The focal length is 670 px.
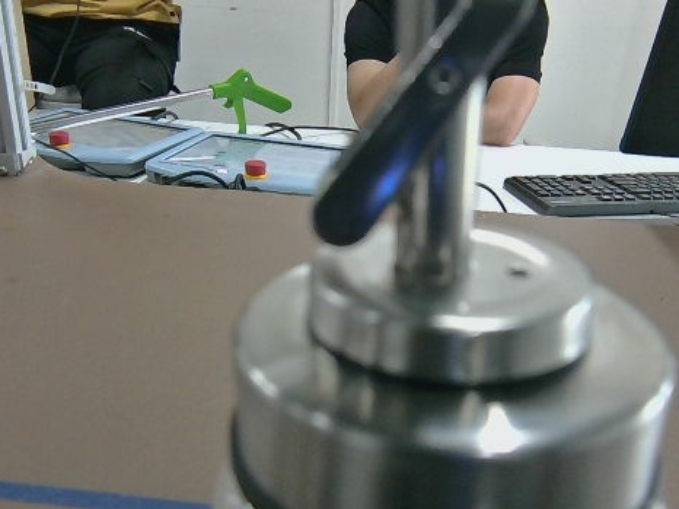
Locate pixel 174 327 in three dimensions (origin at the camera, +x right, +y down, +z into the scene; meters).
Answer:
(-0.101, 0.045, 0.412)

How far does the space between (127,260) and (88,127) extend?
2.296ft

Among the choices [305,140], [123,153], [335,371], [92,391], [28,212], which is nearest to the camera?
[335,371]

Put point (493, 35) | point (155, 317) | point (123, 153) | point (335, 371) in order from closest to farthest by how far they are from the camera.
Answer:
point (493, 35)
point (335, 371)
point (155, 317)
point (123, 153)

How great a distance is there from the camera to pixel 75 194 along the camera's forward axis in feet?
2.025

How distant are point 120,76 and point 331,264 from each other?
1.440 metres

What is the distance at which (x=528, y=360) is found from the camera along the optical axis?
0.150 meters

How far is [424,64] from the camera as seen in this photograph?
0.138 metres

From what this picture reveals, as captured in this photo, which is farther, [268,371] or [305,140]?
[305,140]

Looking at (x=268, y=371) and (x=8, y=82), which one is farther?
(x=8, y=82)

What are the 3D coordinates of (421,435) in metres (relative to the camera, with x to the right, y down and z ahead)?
(0.017, 0.038, 0.139)

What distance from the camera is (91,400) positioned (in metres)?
0.341

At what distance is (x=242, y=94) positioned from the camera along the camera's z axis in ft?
3.901

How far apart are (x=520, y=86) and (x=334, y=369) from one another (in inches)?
48.21

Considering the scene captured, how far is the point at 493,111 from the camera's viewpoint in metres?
1.265

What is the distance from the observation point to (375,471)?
140mm

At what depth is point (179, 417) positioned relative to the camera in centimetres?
33.2

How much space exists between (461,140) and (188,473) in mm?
212

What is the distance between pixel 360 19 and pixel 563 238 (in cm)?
88.5

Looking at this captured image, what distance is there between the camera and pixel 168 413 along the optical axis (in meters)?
0.335

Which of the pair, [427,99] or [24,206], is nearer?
[427,99]

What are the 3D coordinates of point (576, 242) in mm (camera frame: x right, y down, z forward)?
(201, -10, 571)

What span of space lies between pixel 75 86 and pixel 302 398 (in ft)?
5.453
